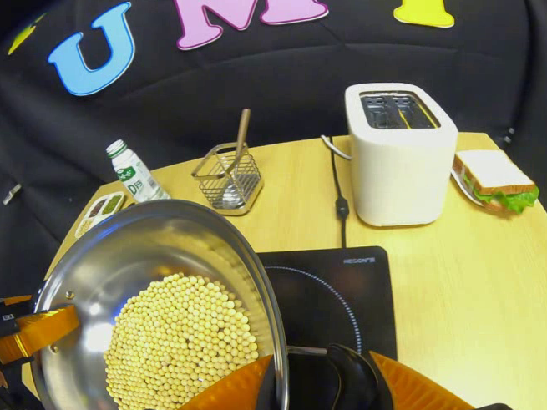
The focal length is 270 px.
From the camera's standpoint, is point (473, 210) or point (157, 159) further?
point (157, 159)

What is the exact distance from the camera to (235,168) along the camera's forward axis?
1.451ft

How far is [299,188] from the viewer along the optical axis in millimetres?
486

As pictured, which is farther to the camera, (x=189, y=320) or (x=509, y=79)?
(x=509, y=79)

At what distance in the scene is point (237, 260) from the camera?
173mm

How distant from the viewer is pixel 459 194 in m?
0.353

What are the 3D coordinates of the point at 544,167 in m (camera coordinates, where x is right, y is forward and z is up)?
(0.794, 0.493, 0.176)

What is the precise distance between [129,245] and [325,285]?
204 mm

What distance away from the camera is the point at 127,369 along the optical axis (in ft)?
0.567

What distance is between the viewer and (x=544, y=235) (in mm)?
242

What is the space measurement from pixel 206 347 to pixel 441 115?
1.187ft

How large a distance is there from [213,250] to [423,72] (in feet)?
2.295

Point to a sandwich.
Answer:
[495,179]

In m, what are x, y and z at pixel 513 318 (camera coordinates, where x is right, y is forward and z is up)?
(0.270, 0.187, -0.139)

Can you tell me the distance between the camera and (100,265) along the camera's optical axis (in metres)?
0.223

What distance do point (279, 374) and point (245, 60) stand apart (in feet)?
2.350

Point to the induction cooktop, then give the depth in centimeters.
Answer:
(331,288), 26.0 centimeters

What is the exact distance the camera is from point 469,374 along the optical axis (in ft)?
0.541

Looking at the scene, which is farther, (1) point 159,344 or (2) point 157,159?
(2) point 157,159
